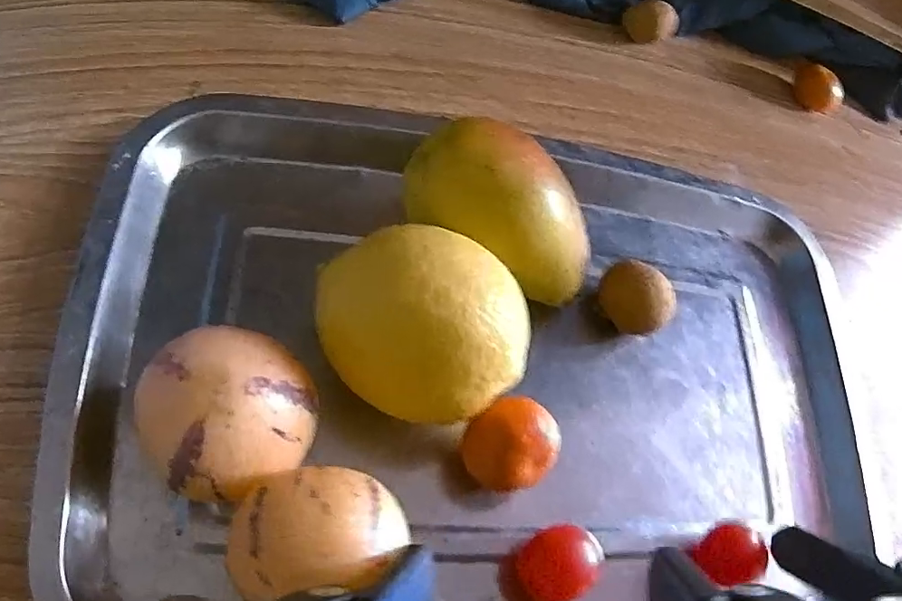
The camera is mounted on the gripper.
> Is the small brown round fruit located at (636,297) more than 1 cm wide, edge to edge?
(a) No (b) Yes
b
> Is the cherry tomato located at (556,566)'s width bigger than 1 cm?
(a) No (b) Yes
b
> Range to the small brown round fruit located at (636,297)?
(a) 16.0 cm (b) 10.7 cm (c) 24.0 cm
c
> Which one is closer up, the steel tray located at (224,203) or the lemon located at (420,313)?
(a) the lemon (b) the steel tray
a
